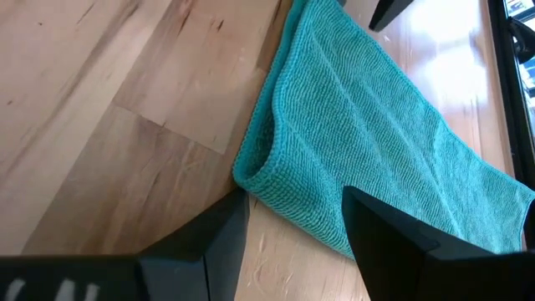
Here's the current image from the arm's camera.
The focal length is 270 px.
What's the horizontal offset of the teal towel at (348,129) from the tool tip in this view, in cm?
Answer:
3.2 cm right
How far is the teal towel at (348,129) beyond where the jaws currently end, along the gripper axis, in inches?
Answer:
2.0 in
